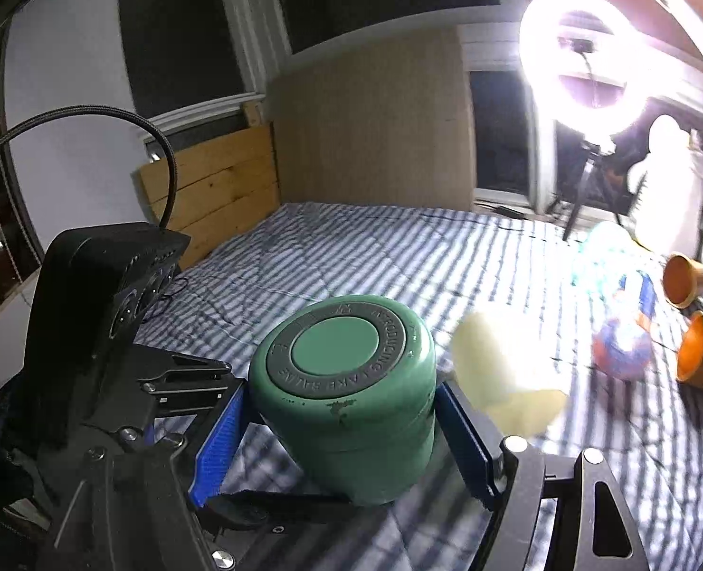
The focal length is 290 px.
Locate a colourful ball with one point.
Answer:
(621, 345)

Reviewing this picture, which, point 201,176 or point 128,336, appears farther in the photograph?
point 201,176

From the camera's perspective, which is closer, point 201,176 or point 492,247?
point 492,247

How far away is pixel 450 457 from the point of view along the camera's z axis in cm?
17.6

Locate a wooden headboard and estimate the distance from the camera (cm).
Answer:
(218,188), 66.9 cm

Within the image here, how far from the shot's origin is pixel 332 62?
56.2 centimetres

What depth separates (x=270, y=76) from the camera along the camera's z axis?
0.70 m

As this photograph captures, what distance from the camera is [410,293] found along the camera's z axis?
355 mm

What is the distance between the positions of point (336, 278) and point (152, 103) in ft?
2.19

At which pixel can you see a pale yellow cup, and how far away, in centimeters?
(502, 379), 15.2 centimeters

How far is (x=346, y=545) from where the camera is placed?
0.435ft

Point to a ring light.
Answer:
(583, 55)

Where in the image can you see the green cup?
(346,402)

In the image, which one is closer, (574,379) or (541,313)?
(574,379)

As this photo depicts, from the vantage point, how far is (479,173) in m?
0.62

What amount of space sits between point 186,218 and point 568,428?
0.78 meters

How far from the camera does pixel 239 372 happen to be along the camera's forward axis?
289 mm

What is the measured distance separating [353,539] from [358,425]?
0.13 meters

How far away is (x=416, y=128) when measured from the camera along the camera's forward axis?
528 mm

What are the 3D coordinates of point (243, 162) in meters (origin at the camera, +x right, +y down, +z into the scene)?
(-0.290, -0.342, 0.715)

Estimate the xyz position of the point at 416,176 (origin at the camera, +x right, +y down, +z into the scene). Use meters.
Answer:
(0.135, -0.227, 0.571)

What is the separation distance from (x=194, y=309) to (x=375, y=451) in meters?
0.42
